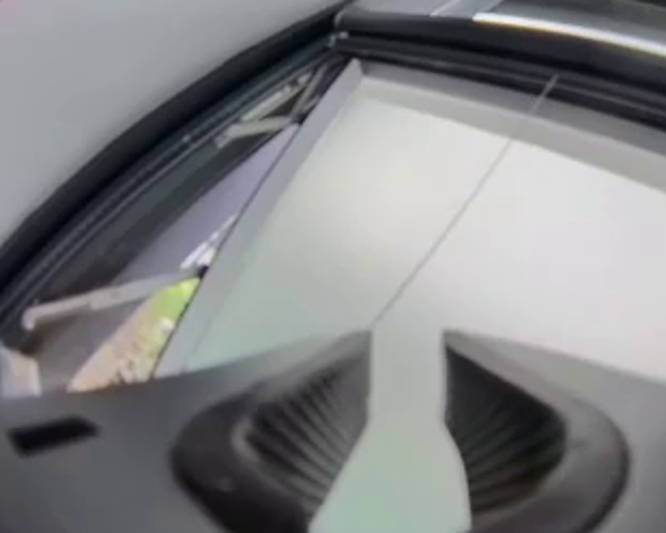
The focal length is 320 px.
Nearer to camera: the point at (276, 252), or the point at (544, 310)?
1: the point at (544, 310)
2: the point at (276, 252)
1
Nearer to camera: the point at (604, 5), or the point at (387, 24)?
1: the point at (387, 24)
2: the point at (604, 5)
1
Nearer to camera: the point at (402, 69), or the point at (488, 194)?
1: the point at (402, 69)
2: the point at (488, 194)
2
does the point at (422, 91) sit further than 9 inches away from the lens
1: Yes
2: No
1
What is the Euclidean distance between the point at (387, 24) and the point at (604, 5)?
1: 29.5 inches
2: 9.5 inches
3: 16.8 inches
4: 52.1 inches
1
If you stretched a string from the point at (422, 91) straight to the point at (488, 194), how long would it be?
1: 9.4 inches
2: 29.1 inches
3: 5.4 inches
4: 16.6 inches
1
